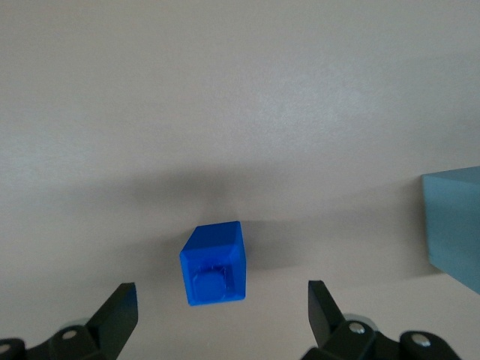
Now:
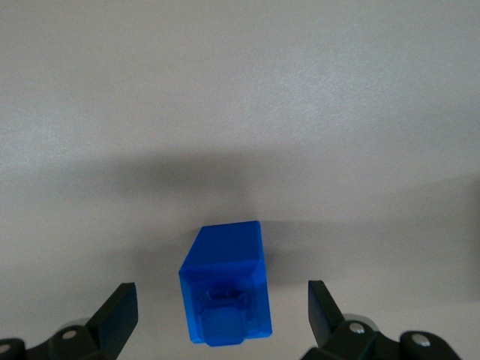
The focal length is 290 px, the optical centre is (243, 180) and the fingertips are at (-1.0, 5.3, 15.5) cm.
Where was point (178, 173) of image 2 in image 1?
[178, 186]
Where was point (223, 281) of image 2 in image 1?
[210, 259]
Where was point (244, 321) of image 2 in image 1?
[223, 285]
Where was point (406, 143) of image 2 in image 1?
[347, 160]
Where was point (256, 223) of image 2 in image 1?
[237, 222]
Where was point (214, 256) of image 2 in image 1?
[204, 243]
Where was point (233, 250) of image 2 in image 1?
[218, 239]
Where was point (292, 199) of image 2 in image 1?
[264, 203]
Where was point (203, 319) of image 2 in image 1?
[196, 283]
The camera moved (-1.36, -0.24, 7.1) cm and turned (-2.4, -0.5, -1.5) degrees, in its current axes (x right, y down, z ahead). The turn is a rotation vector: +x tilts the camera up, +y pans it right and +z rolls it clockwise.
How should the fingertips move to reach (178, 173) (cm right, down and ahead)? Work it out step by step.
In image 1: (178, 186)
Lens distortion: small
Corrected for the turn = (178, 186) rotated by (2.4, 0.5, 1.5) degrees = (181, 172)
Disparity in x = 181 - 178 = 3 px, too small to triangulate
Depth by eye: about 21.1 cm
Right of the camera = (x - centre x) * depth / focal length = (178 - 243) * 21.1 / 290 = -4.7 cm
Down from the camera = (y - centre y) * depth / focal length = (173 - 180) * 21.1 / 290 = -0.5 cm
From the fingertips = (right, down, depth) - fingertips = (-4.7, -0.5, 21.1) - (-1.0, 5.3, 15.5) = (-3.7, -5.8, 5.6) cm
Between the fingers? no
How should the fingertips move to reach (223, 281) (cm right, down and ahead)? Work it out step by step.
In image 1: (210, 259)
Lens distortion: small
Corrected for the turn = (210, 259) rotated by (2.4, 0.5, 1.5) degrees = (211, 245)
Disparity in y = 245 - 281 = -36 px
Pixels from centre = 245 - 180 = 65 px
Depth = (focal length * move down - pixels from centre * move ahead) / disparity = (290 * (-0.24) - 65 * 7.1) / (-36) = (-69.6 - 461.5) / (-36) = -531.1 / (-36) = 14.8 cm
Right of the camera = (x - centre x) * depth / focal length = (223 - 243) * 14.8 / 290 = -1.0 cm
Down from the camera = (y - centre y) * depth / focal length = (281 - 180) * 14.8 / 290 = 5.2 cm
From the fingertips = (right, down, depth) - fingertips = (-1.0, 5.2, 14.8) - (-1.0, 5.3, 15.5) = (0.0, -0.1, -0.7) cm
Between the fingers? yes
